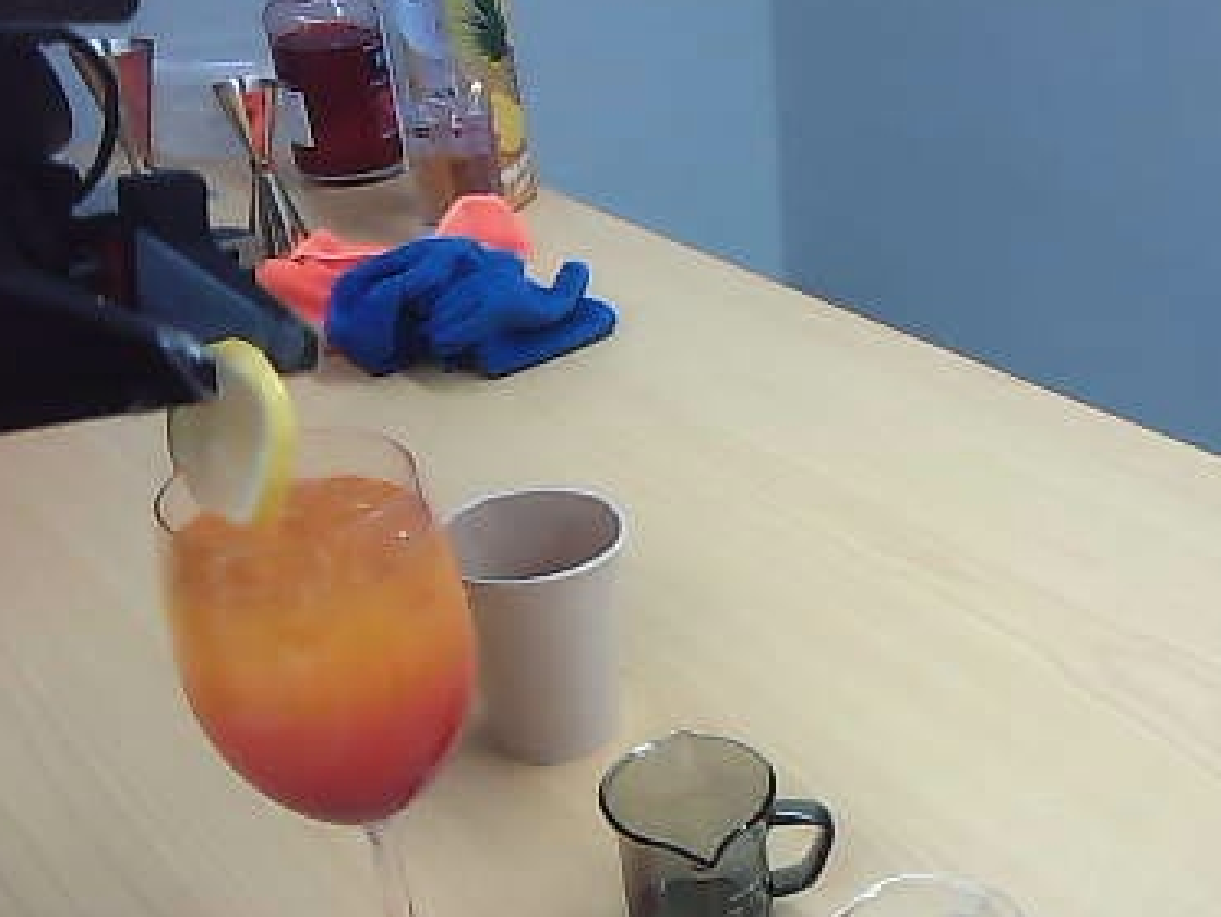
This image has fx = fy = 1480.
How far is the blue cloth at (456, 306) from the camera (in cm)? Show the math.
Physical size ≈ 16.9 cm
Edges: (332, 306), (607, 306)
Apparent size = 607 - 332 = 275 px
Depth = focal length * physical size / apparent size = 1480 * 16.9 / 275 = 91.0 cm
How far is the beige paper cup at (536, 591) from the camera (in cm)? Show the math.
Physical size ≈ 11.1 cm
Edges: (536, 489), (536, 761)
Apparent size = 761 - 489 = 272 px
Depth = focal length * physical size / apparent size = 1480 * 11.1 / 272 = 60.4 cm
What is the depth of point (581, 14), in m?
2.176
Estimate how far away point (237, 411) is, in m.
0.394
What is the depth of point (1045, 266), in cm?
212.9
